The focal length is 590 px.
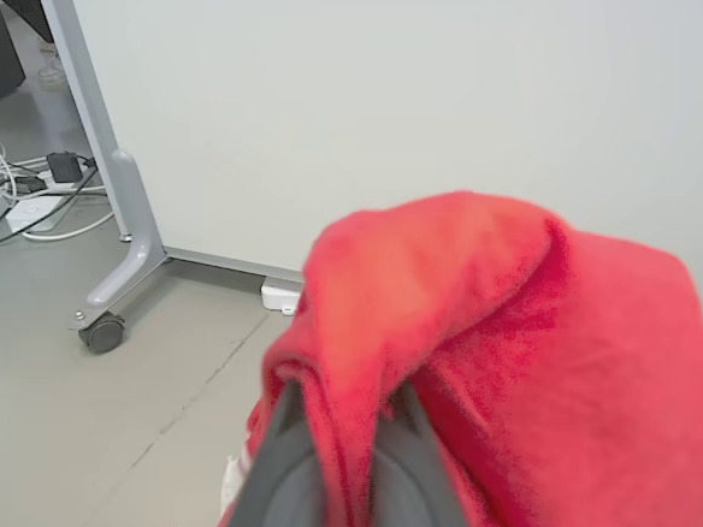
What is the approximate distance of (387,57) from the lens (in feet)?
2.13

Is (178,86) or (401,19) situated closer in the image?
(401,19)

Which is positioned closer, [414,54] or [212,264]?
[414,54]

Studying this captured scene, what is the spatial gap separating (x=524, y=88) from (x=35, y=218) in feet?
3.34

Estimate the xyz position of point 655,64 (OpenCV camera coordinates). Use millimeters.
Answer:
(279, -183, 553)

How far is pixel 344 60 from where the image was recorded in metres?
0.67

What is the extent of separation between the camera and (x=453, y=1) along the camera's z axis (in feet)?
1.95

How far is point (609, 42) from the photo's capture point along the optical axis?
55.8 cm

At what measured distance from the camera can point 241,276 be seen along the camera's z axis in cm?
101.6

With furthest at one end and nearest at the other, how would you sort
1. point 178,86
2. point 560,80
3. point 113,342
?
point 113,342 > point 178,86 > point 560,80

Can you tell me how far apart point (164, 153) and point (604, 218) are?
0.59m

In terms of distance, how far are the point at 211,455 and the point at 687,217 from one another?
1.976ft

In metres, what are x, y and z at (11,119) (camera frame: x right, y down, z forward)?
(-1.022, -0.430, 1.790)

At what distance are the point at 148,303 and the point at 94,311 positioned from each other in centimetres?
11.8

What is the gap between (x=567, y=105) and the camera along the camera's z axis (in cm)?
60.4

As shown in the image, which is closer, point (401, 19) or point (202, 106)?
point (401, 19)

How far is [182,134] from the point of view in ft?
2.69

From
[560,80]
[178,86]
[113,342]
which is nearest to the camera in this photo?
[560,80]

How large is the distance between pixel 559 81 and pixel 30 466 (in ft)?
2.47

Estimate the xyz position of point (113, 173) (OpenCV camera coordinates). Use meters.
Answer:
(-0.358, -0.133, 0.896)

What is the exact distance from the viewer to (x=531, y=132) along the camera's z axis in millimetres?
634

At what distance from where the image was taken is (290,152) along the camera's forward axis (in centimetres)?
76.8

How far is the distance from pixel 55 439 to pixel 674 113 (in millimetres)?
803
